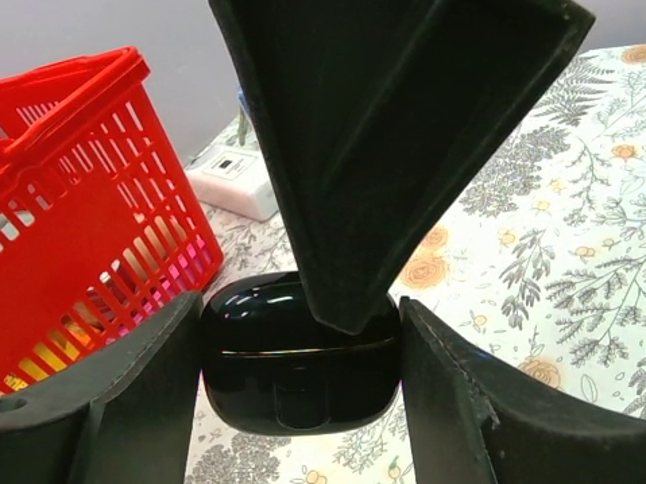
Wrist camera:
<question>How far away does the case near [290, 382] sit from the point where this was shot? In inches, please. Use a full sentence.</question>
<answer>Looking through the camera, the case near [290, 382] is about 5.2 inches away.</answer>
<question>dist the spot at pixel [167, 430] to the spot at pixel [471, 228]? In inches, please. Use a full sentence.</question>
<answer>The distance from the spot at pixel [167, 430] to the spot at pixel [471, 228] is 16.5 inches.</answer>
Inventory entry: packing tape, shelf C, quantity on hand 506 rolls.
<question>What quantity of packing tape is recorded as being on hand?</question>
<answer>506 rolls</answer>
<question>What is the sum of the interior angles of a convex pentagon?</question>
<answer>The interior angles of a convex pentagon sum to 540 degrees.</answer>
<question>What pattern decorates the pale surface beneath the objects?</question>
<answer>It bears a botanical print of leafy sprigs and flowers.</answer>
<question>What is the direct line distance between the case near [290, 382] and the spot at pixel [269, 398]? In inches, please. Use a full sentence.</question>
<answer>In the real scene, the case near [290, 382] and the spot at pixel [269, 398] are separated by 0.3 inches, point to point.</answer>
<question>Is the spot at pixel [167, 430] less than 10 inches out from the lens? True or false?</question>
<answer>True.</answer>
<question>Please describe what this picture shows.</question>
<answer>A dark gripper is positioned around a glossy black rounded object above a patterned surface, with a red plastic basket and a small white box-like item nearby.</answer>
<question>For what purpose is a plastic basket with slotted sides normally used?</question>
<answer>It is normally used for storing and carrying assorted items.</answer>
